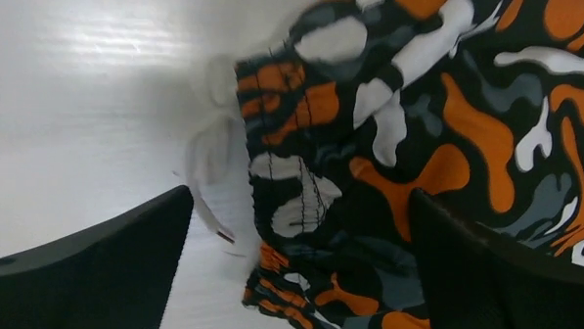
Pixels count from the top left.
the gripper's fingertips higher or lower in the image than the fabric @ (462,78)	Lower.
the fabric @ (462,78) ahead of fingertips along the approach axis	4 cm.
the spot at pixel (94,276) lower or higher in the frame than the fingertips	Lower.
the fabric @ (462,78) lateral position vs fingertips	Right by 7 cm.
